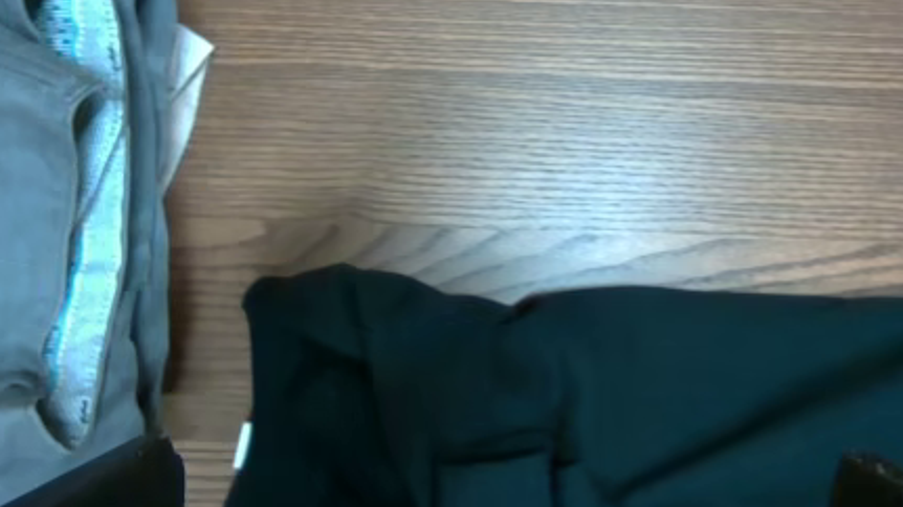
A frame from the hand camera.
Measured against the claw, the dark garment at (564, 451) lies right.
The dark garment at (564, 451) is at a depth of 375 mm.
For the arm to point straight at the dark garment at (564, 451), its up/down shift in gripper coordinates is 201 mm down.
